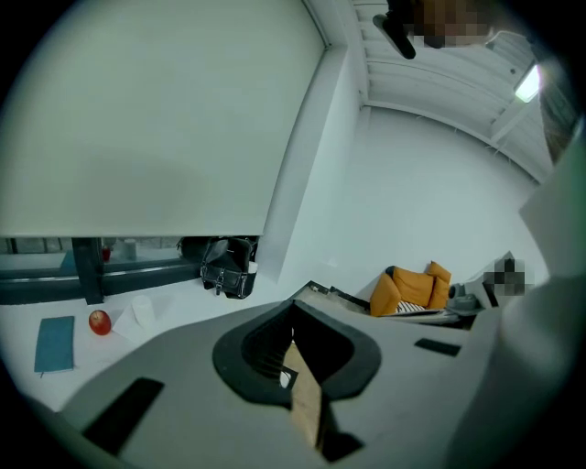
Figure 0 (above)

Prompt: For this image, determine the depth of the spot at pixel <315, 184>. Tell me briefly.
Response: 0.89 meters from the camera.

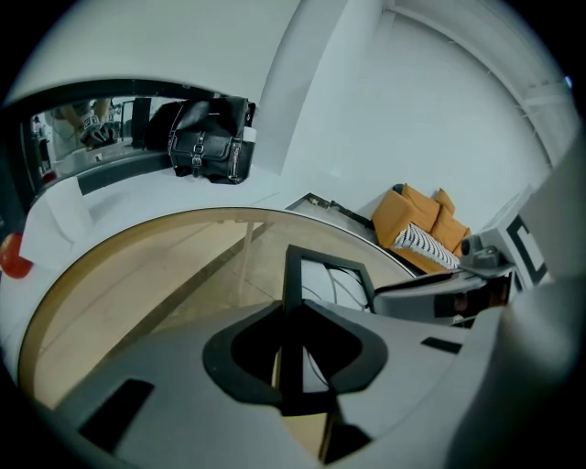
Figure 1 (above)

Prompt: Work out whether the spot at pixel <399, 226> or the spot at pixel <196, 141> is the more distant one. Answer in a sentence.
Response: It's the spot at pixel <399, 226>.

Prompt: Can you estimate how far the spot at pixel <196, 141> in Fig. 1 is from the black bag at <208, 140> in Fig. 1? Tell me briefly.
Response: Looks like 0.04 meters.

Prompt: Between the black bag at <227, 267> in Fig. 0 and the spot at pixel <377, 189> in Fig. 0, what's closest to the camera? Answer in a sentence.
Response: The black bag at <227, 267> in Fig. 0 sits closer.

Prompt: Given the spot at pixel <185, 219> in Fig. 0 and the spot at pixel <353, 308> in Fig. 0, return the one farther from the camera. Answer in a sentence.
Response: The spot at pixel <353, 308> in Fig. 0 is the more distant one.

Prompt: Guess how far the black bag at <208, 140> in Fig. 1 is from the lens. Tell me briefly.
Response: Depth: 0.32 meters.

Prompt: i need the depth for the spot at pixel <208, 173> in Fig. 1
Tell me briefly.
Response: 0.38 meters.

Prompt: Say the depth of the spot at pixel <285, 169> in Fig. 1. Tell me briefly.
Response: Around 0.67 meters.

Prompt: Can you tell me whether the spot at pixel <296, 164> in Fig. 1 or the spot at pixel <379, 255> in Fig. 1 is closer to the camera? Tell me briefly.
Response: the spot at pixel <379, 255> in Fig. 1

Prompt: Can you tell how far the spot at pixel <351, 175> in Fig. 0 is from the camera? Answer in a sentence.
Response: The spot at pixel <351, 175> in Fig. 0 sits about 1.59 meters away.

